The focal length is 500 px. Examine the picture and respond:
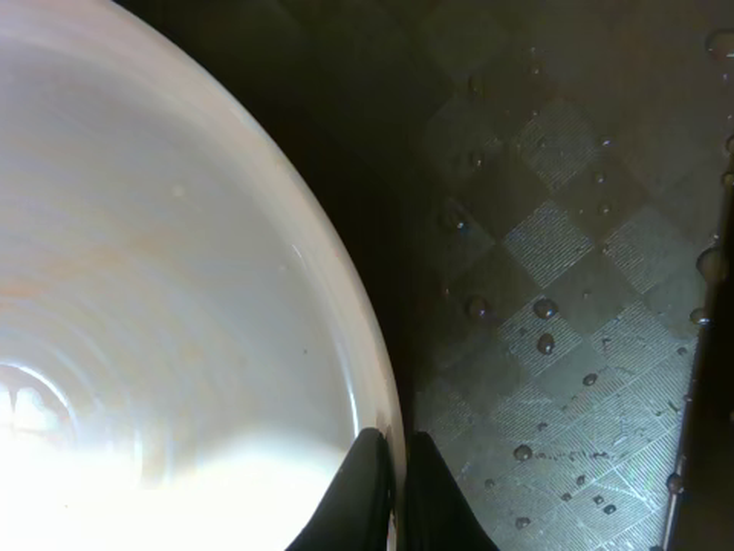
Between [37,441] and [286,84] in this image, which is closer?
[286,84]

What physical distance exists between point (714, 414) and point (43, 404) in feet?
0.460

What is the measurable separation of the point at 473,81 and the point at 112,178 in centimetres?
7.2

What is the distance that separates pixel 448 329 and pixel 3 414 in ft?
0.337

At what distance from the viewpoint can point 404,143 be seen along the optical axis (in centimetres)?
9.2

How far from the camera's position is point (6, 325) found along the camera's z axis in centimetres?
11.1

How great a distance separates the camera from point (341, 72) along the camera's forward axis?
0.091m

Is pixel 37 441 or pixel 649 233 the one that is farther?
pixel 37 441

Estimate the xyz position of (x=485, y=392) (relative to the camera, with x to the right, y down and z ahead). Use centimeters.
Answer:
(2.4, 2.4, 10.0)

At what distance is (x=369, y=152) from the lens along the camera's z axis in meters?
0.094

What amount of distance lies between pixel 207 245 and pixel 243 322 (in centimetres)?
1.7

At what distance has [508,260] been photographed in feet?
0.306

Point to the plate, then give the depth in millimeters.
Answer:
(139,306), 106 millimeters

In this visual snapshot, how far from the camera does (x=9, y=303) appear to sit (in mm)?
110

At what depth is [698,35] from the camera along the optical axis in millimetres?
80

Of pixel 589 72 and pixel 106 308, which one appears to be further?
pixel 106 308

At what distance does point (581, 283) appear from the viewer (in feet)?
0.301

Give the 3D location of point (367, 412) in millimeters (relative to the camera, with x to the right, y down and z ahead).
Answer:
(0, 28, 102)

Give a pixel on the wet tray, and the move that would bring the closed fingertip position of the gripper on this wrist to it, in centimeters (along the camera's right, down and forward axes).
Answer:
(568,306), offset (3.3, -2.8, -0.2)
